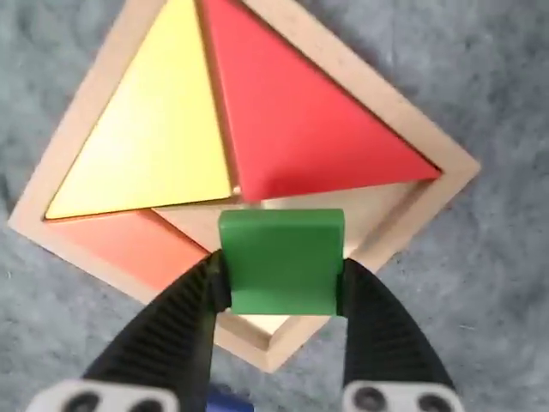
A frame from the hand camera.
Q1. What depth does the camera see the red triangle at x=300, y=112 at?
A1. approx. 12.9cm

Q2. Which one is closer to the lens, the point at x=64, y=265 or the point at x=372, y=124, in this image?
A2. the point at x=372, y=124

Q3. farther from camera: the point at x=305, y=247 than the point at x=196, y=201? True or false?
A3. false

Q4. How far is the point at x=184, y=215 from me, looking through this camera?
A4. approx. 14.5cm

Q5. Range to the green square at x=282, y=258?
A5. approx. 12.1cm

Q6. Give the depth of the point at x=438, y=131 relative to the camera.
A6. approx. 13.2cm

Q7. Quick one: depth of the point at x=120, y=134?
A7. approx. 13.3cm

